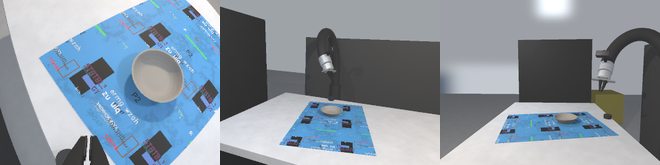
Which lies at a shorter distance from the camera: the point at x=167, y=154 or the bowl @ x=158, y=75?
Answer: The point at x=167, y=154.
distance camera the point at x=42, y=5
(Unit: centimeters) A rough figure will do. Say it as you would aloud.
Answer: Thirty-three centimetres.
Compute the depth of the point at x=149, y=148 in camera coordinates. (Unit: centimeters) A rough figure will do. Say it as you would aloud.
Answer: Twenty-six centimetres.
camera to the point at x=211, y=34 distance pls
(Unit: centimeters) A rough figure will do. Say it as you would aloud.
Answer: Thirty-seven centimetres.
